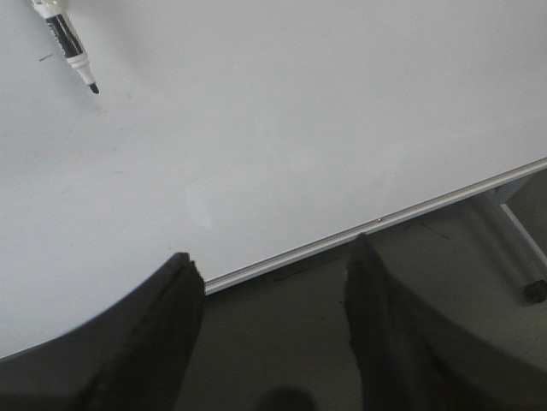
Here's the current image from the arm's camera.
Input: Would tapping the marker at (71, 46) from the left move it closer to the middle of the image?
Output: Yes.
Input: When the marker at (71, 46) is dragged toward the photo's centre, which side of it leads, right or left?
Output: Right.
